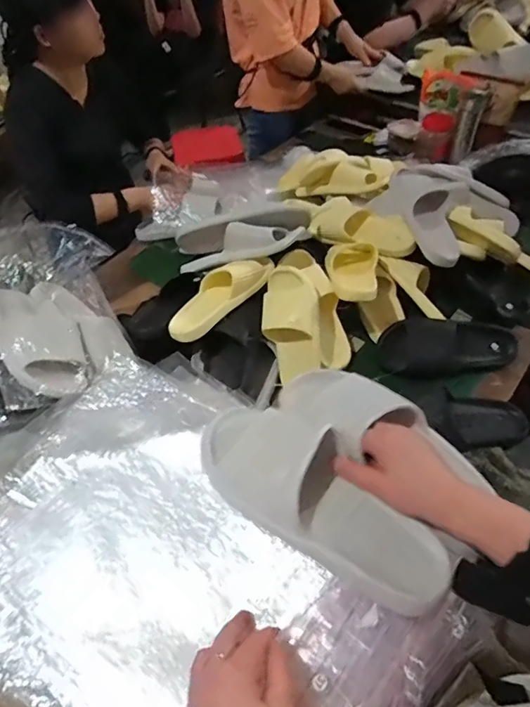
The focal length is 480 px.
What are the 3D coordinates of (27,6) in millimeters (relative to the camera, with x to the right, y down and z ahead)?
(-536, -783, 1084)

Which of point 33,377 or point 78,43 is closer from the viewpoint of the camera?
point 33,377

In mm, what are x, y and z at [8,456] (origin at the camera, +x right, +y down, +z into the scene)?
(-463, 186, 867)

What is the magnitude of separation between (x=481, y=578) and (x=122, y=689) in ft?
1.144

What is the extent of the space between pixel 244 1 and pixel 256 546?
5.434 feet

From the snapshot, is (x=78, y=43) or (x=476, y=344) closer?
(x=476, y=344)

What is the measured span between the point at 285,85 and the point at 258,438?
153.7 centimetres

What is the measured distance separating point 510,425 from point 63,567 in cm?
77.5

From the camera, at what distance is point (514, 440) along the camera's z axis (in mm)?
875

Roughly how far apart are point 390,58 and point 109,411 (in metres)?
1.796

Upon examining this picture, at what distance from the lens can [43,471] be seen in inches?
22.22

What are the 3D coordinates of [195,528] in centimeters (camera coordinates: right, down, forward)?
(-7.7, 19.2, 52.6)

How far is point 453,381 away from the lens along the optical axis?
36.96 inches

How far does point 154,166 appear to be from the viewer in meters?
1.357

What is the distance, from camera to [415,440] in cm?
48.8

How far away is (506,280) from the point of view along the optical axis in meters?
1.158

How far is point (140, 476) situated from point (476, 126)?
1502 millimetres

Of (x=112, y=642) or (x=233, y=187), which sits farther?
(x=233, y=187)

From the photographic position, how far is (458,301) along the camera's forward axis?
111.2 cm

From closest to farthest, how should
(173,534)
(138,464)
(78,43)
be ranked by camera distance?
(173,534) → (138,464) → (78,43)

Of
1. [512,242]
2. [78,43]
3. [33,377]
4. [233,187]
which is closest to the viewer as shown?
[33,377]

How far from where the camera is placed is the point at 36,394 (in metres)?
0.723

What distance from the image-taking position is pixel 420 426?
0.536m
